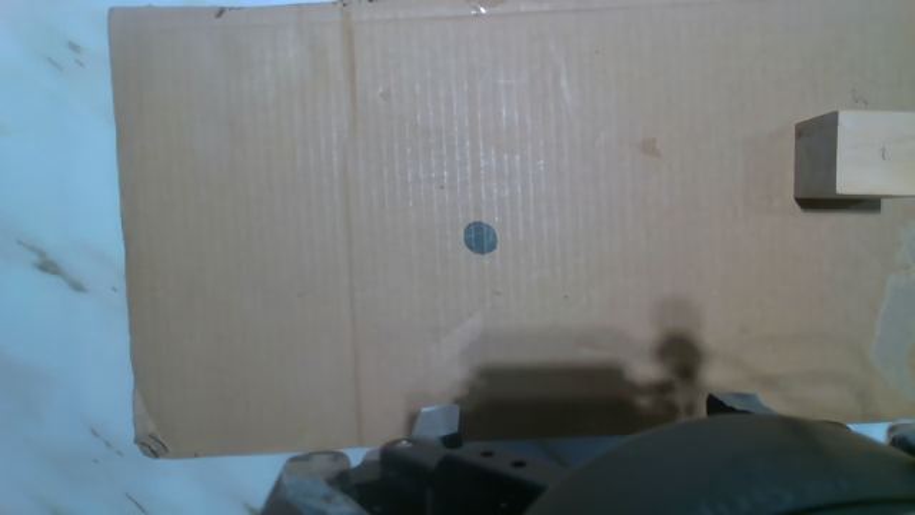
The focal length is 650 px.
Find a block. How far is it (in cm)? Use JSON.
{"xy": [852, 143], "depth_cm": 36.8}
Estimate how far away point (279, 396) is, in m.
0.423
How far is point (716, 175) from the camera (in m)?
0.420
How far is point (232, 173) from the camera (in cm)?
41.9
